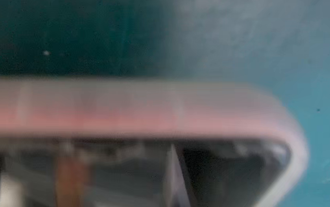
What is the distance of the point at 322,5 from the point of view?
8.6 cm

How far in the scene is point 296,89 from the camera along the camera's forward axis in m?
0.11

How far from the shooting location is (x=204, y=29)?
73 mm

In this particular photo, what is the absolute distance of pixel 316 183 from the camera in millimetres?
215

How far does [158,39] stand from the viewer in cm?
6.8

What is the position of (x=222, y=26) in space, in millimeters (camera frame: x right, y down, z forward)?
(13, -18, 75)

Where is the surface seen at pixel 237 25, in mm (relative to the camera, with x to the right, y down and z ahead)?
(17, -19, 77)

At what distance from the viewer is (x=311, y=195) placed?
23.2 cm

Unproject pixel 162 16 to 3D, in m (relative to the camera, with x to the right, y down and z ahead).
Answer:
(-0.001, -0.019, 0.064)

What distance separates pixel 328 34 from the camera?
3.84 inches

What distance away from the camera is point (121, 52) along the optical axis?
0.07 m

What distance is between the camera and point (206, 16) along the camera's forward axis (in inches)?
2.76
